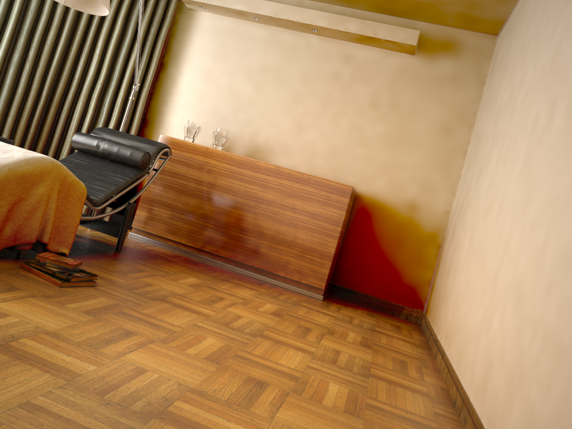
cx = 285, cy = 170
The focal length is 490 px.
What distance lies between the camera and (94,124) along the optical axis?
14.2 ft

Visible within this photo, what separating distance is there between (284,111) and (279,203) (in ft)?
3.15

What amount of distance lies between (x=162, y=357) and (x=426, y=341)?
2.21 m

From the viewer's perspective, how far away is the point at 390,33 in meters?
4.09

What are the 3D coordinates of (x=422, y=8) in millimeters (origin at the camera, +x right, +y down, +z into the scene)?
(1117, -1325, 4035)

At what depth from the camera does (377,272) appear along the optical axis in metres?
4.09

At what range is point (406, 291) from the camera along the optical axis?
4.03 meters

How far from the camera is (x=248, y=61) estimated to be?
4562mm

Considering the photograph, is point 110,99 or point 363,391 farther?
point 110,99

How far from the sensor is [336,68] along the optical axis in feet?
14.4

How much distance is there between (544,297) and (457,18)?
3163mm

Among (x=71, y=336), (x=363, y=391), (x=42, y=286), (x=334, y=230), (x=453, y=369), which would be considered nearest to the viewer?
(x=71, y=336)

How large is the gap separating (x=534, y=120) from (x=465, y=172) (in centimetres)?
183

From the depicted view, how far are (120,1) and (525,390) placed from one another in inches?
168

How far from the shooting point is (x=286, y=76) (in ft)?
14.7

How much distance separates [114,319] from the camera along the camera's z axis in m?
1.91

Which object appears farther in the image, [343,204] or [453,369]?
[343,204]

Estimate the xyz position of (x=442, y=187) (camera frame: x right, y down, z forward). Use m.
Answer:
(1.29, 0.15, 4.08)

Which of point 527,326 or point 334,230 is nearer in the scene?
point 527,326

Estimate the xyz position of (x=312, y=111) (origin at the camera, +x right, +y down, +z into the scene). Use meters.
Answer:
(0.24, -0.52, 4.38)

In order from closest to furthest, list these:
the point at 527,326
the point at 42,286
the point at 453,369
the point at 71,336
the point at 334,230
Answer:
the point at 527,326, the point at 71,336, the point at 42,286, the point at 453,369, the point at 334,230

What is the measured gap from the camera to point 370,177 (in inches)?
166

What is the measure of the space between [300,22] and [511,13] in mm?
1668
